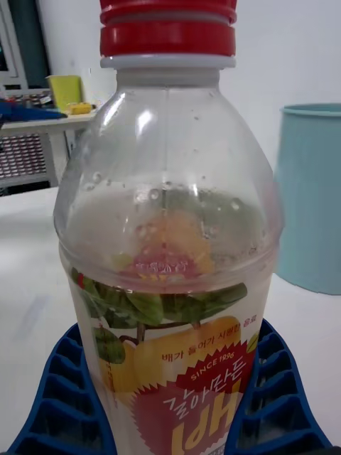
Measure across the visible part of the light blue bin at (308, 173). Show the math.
Real size ≈ 25.5 cm
Edges: (308, 104), (308, 288)
Size in pixels = 288 - 104 = 184 px
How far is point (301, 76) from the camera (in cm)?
47.6
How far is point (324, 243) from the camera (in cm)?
33.1
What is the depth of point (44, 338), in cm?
31.4
